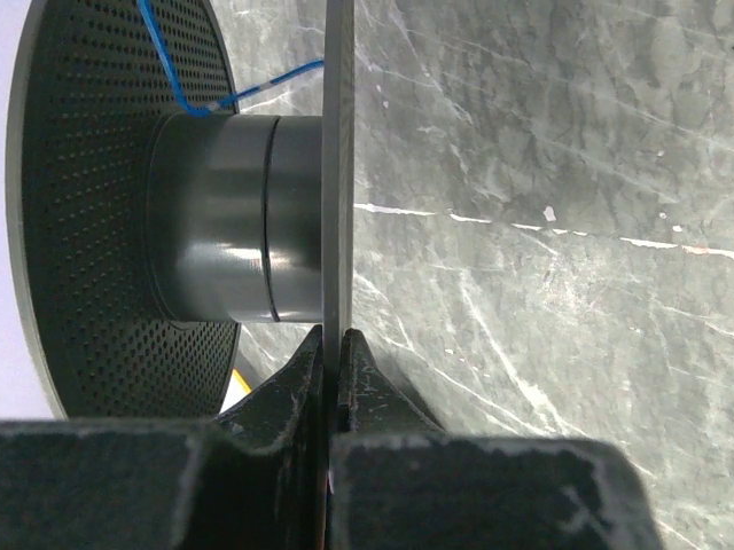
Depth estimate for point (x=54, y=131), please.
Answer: 108 mm
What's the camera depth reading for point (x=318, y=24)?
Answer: 323 mm
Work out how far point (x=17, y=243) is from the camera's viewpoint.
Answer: 100 mm
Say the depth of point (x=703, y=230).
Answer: 224 mm
